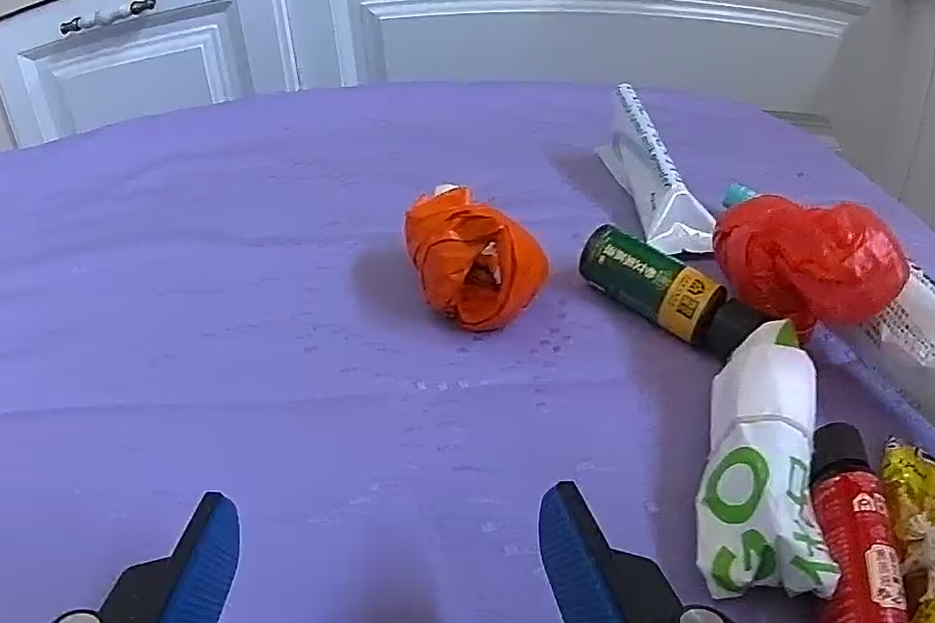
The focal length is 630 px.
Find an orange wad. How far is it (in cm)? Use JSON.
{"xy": [476, 270], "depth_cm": 20.4}
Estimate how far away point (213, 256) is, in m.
0.267
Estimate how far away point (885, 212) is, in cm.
25.4
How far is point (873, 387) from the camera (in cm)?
16.9
